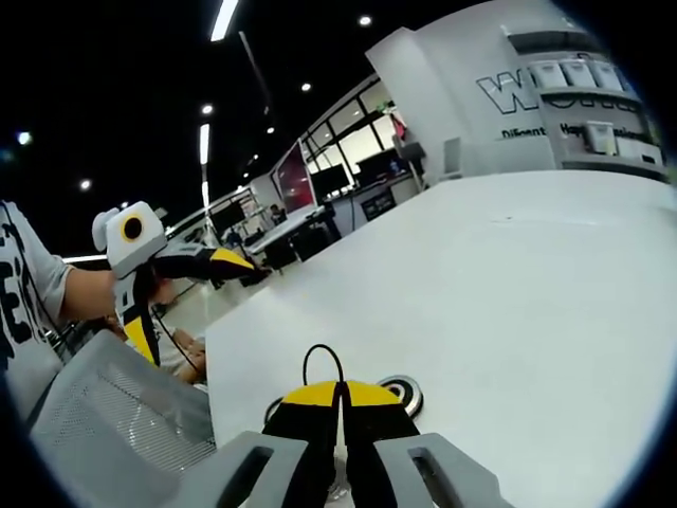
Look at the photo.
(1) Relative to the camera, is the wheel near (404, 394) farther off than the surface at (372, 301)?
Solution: no
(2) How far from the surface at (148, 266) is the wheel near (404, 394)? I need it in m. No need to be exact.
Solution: 0.28 m
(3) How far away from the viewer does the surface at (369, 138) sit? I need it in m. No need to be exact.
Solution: 3.35 m
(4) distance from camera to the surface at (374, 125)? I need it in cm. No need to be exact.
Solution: 314 cm
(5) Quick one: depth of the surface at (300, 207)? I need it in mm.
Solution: 765 mm
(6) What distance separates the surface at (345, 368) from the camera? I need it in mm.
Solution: 217 mm
